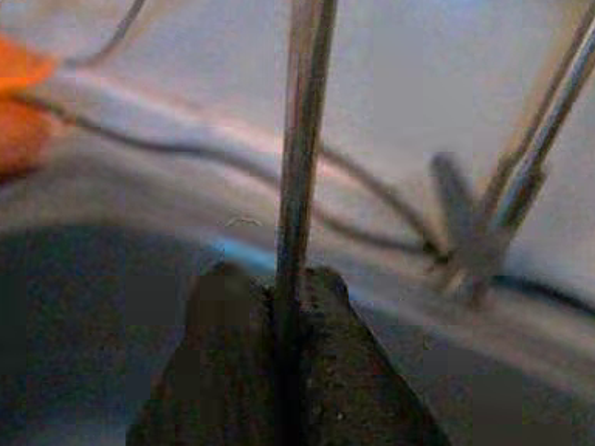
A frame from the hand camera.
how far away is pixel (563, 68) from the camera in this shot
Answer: Looks like 13.8 inches.
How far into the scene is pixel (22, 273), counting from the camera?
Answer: The camera is 12.0 inches from pixel (22, 273).
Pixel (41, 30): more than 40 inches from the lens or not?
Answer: no
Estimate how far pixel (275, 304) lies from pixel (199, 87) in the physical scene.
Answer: I'd say 15.1 inches.
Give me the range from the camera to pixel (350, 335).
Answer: Roughly 3.0 inches from the viewpoint.
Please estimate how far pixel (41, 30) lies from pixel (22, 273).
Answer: I'd say 8.7 inches.
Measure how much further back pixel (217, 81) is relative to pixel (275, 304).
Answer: 14.1 inches, approximately.
